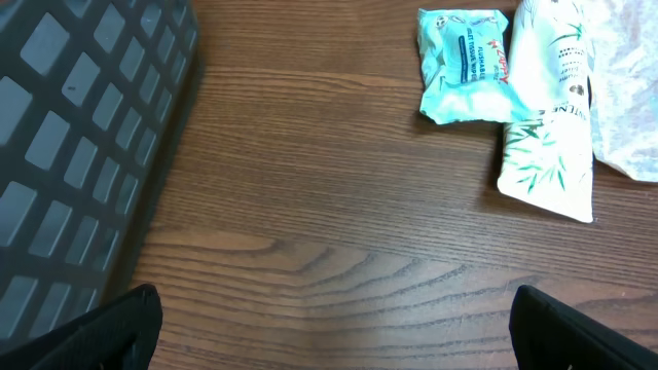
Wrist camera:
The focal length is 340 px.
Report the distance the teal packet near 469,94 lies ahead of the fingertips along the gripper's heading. 18.3 centimeters
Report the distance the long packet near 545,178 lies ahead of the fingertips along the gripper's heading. 13.4 centimeters
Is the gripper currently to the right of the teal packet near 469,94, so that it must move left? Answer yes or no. no
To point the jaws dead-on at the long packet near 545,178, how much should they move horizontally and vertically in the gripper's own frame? right by 14.6 centimeters and down by 2.2 centimeters
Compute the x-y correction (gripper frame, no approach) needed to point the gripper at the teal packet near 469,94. right by 10.4 centimeters and up by 2.4 centimeters
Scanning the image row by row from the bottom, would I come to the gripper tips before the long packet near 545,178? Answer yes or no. yes
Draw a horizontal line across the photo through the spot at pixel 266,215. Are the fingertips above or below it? below
